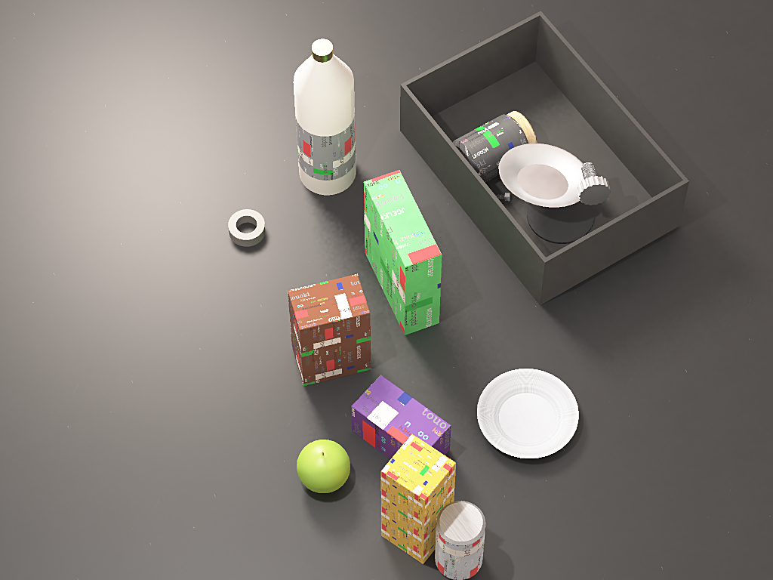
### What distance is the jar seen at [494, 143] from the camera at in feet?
about 10.7 feet

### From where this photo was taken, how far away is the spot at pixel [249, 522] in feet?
about 9.9 feet

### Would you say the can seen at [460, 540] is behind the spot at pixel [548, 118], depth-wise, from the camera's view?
no

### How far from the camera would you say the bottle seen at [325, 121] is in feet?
about 10.3 feet

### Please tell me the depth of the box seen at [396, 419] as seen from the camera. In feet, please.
about 9.9 feet

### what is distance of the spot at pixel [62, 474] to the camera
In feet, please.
about 10.0 feet

